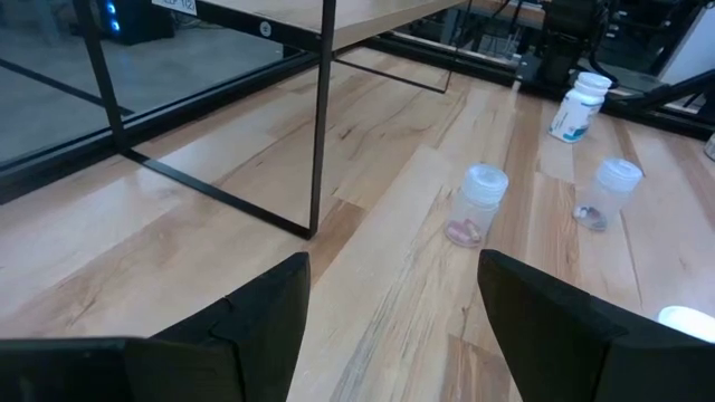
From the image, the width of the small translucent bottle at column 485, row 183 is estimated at 0.033 metres.
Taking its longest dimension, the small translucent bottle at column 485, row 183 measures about 0.068 metres.
